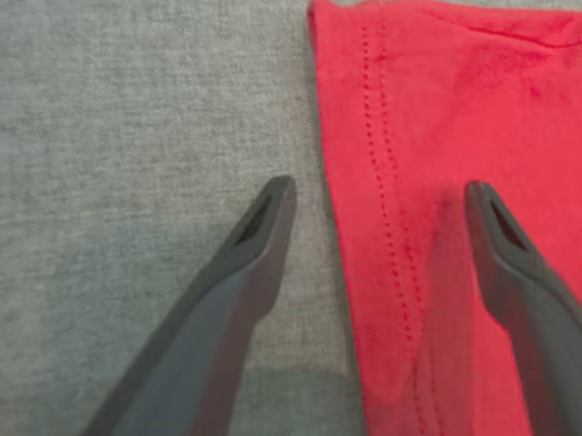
(1) Now determine: the point at 498,282 or the point at 303,138, which is farther from the camera?
Solution: The point at 303,138
(2) Who is nearer to the camera, the point at 411,37 or the point at 241,256?
Solution: The point at 241,256
(3) What's the 3D distance the point at 126,204 to the point at 118,284 (inches)?
Solution: 0.7 inches
(4) Give me the depth of the point at 126,204. (in inches)
Solution: 3.8 inches
(5) How far does the point at 303,138 sit from the point at 269,30 (inches)?
Solution: 1.1 inches
(6) How far away does the point at 269,30 sit from the point where this was shot (inches)?
Solution: 4.2 inches
